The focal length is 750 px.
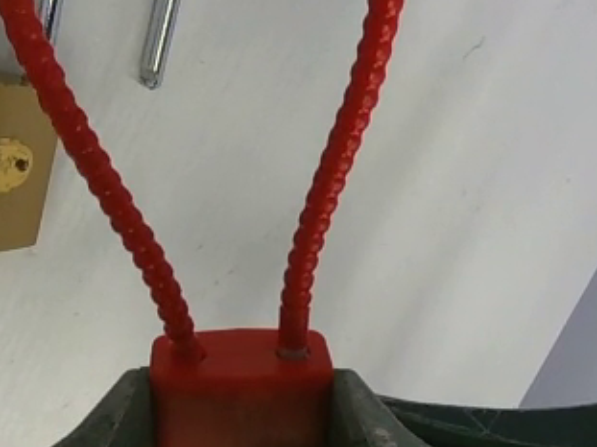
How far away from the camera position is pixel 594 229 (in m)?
0.598

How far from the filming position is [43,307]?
229 millimetres

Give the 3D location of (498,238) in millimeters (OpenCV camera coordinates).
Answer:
(122, 10, 469)

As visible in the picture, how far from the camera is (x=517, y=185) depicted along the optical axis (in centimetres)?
45.8

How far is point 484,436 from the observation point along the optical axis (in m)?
0.168

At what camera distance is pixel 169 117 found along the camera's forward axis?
239 millimetres

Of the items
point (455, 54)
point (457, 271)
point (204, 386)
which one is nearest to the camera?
point (204, 386)

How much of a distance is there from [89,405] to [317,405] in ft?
0.510

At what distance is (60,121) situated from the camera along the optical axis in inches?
4.53

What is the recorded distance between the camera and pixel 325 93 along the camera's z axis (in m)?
0.291

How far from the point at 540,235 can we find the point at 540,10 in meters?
0.177

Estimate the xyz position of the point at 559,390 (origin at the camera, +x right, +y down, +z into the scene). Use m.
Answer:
(0.240, 0.155, 0.692)

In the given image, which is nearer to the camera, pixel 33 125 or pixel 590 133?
pixel 33 125

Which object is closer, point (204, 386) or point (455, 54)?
point (204, 386)

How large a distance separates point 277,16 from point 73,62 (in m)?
0.079

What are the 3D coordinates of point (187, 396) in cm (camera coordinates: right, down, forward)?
(-1.9, 3.0, 12.7)

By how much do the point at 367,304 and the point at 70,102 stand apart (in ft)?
0.921

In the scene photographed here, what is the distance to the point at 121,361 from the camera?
0.866 ft

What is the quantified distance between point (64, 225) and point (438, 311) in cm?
27.5

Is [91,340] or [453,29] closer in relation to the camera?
[91,340]

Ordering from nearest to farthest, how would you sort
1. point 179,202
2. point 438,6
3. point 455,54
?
point 179,202 → point 438,6 → point 455,54

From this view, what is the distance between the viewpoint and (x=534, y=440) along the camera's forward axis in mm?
170

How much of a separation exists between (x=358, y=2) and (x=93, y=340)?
156mm
